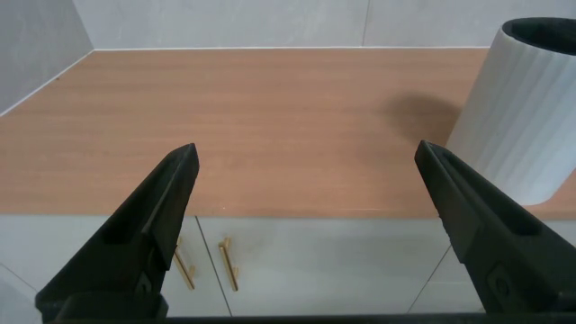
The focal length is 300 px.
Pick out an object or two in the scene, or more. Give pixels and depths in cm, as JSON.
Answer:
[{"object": "holder", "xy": [522, 108], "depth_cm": 33.3}]

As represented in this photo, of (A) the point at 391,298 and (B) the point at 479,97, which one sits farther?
(A) the point at 391,298

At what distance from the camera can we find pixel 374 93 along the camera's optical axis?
0.648 meters

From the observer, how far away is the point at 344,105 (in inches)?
23.97

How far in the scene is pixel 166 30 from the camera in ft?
2.699

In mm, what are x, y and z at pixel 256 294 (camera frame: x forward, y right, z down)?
(625, -66, 285)

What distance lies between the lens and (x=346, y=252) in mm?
487

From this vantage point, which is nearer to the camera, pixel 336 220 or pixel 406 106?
pixel 336 220

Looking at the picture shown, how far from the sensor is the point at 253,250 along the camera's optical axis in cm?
48.0

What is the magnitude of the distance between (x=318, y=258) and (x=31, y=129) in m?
0.603

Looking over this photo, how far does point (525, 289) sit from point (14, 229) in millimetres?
594

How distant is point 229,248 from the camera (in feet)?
1.553

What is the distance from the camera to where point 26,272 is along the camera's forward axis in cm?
53.4

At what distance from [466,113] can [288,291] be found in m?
0.471

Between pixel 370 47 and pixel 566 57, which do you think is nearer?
pixel 566 57

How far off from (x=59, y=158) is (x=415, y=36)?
0.904 m

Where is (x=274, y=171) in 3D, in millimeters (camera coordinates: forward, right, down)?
(462, -20, 13)

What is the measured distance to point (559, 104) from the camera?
0.311 meters
